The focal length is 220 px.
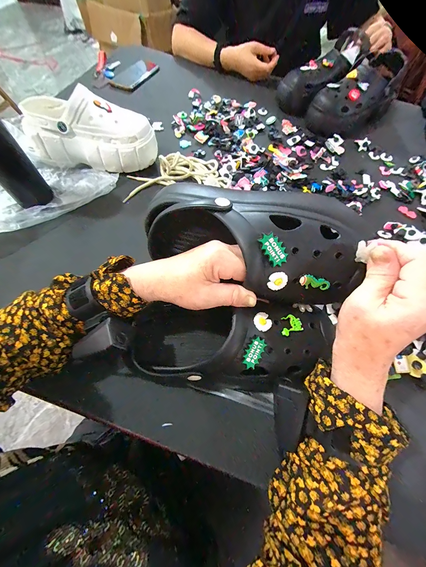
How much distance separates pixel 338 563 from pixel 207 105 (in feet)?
2.69

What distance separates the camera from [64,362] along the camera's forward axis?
27.2cm

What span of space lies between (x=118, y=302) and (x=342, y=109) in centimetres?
66.9

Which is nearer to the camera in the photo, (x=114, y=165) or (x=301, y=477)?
(x=301, y=477)

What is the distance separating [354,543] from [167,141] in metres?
0.69

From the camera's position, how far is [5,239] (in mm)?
384

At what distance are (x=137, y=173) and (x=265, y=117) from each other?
378mm

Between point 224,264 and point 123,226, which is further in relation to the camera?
point 123,226

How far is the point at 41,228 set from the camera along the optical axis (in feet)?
1.33

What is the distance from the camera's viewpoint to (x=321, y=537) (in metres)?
0.20

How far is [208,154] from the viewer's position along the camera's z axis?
51.6 centimetres

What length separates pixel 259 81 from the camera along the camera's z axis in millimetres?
678

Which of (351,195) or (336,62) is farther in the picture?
(336,62)

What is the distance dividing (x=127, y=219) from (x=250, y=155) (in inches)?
12.18

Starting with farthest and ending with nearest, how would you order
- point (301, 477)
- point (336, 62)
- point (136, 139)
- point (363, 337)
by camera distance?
point (336, 62) > point (136, 139) > point (301, 477) > point (363, 337)

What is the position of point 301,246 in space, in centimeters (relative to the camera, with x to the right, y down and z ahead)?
(8.6, -3.6, 21.7)

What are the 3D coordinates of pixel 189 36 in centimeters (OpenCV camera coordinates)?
(-7.6, -80.0, 72.5)

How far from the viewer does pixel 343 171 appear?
1.648 ft

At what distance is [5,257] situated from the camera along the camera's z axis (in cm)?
39.0

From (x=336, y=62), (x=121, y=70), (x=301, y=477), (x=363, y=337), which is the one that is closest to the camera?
(x=363, y=337)

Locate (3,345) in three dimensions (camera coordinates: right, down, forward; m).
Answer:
(-0.213, 0.064, 0.228)

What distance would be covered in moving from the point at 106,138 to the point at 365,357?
52.8 cm

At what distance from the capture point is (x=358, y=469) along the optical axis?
19.5cm
